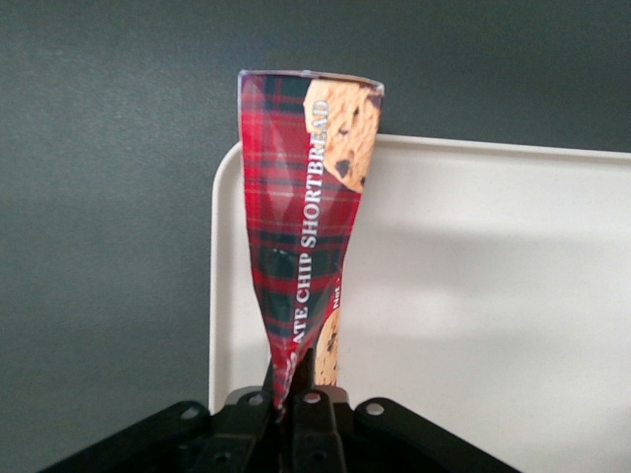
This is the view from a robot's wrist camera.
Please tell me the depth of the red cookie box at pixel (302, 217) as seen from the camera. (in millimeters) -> About 112 mm
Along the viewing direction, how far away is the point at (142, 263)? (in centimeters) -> About 20.8 cm
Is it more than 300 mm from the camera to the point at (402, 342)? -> No
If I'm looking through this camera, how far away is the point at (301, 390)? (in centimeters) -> About 12.4 cm
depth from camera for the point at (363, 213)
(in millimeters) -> About 210 mm
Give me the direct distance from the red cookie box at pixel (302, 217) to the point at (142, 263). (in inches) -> About 5.3 in
